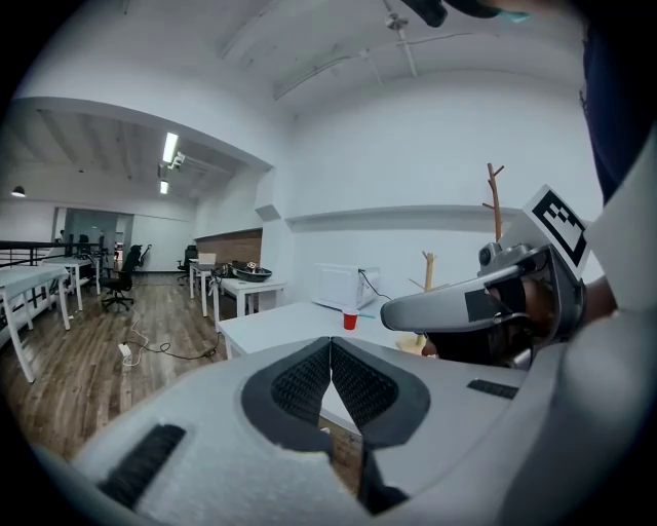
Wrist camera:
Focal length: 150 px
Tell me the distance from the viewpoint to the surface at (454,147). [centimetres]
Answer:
It's about 84.3 cm away.
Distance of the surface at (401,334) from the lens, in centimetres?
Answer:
That's 57.7 cm.
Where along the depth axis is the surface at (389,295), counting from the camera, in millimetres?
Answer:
Somewhere near 1245 mm.
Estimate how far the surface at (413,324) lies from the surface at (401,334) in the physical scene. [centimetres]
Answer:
It comes to 59.7 cm.
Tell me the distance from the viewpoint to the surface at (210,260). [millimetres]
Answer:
I'd say 2513 mm.
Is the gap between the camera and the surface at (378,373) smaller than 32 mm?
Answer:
no
